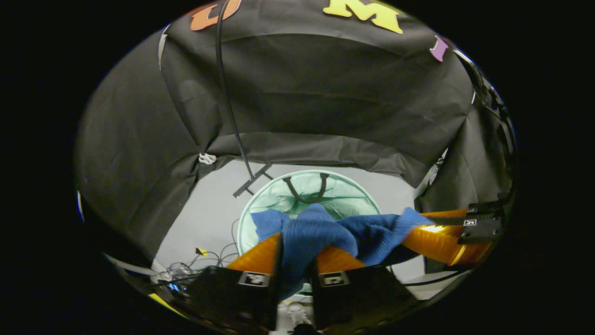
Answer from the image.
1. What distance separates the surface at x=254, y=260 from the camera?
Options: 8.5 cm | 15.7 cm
8.5 cm
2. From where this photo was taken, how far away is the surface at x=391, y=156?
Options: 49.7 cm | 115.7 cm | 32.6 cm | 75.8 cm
75.8 cm
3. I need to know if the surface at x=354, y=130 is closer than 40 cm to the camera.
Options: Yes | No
No
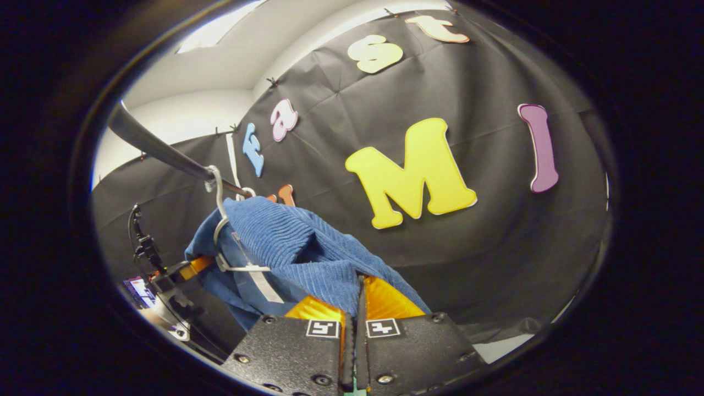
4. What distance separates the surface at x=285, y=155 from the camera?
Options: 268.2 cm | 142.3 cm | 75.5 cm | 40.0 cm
75.5 cm
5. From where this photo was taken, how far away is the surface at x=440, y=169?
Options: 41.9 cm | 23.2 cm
41.9 cm
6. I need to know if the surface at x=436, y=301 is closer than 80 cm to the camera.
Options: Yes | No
Yes
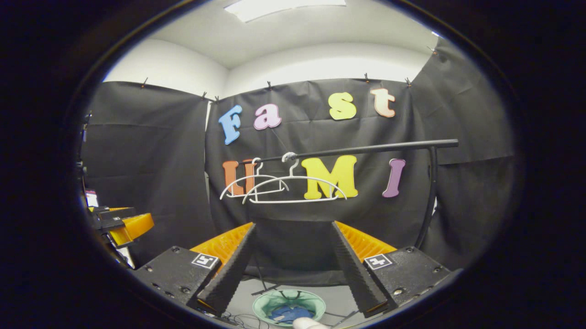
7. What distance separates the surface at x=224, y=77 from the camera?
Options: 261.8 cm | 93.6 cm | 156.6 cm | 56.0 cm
156.6 cm
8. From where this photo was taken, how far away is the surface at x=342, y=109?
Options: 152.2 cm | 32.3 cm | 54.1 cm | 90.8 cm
90.8 cm
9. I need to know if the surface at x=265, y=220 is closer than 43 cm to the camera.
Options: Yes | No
No
